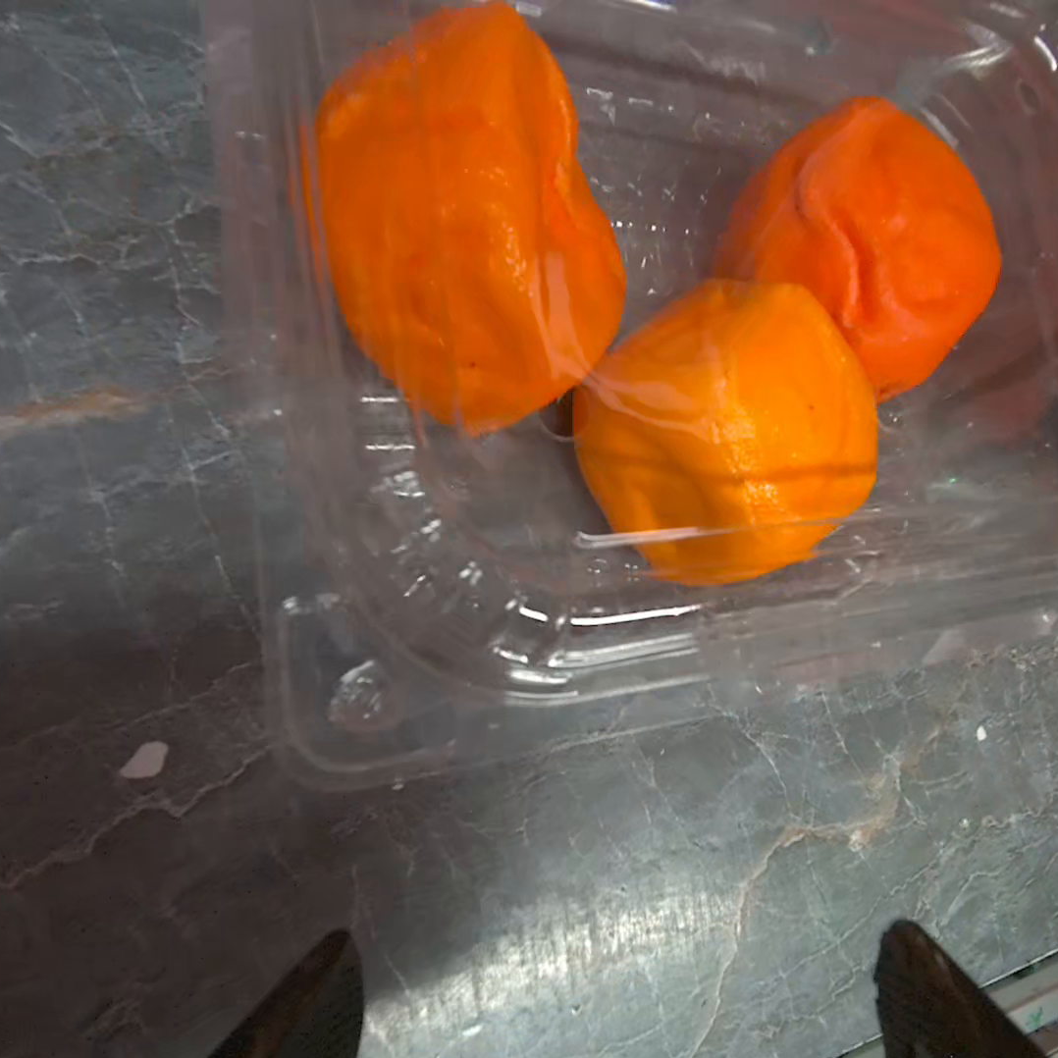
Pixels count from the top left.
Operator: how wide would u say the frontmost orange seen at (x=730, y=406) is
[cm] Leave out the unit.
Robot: 6.8
